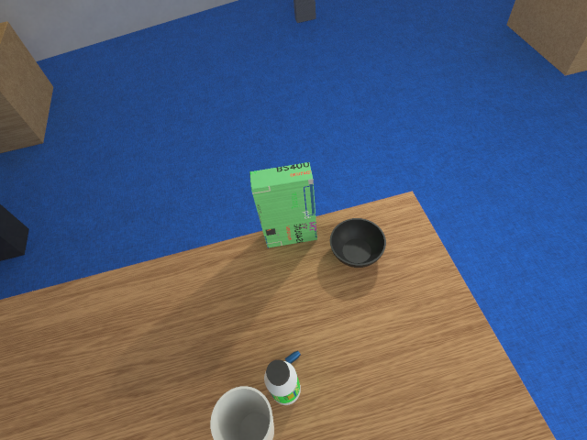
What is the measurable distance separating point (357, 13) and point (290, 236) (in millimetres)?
2284

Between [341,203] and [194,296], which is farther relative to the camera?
[341,203]

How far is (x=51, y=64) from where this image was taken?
2.472m

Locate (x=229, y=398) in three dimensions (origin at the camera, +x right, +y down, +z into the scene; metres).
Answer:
(-0.082, 0.230, 0.502)

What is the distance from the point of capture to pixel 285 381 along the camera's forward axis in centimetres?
50.4

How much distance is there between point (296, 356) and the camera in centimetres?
60.6

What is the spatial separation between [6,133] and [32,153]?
0.139 meters

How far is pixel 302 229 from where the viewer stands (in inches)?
27.67

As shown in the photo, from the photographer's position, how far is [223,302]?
0.681 m

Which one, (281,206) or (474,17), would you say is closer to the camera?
(281,206)

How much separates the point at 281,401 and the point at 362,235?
0.321 meters

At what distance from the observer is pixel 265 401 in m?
0.483

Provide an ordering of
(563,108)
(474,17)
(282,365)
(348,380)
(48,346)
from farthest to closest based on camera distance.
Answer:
1. (474,17)
2. (563,108)
3. (48,346)
4. (348,380)
5. (282,365)

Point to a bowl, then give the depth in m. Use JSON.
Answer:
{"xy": [358, 242], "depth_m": 0.723}

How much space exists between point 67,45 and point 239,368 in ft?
8.904

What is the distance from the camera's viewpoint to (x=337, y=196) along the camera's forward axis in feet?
5.442

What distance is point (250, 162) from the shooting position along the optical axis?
1820 mm

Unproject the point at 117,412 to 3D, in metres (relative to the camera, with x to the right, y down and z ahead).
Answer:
(-0.267, 0.294, 0.592)
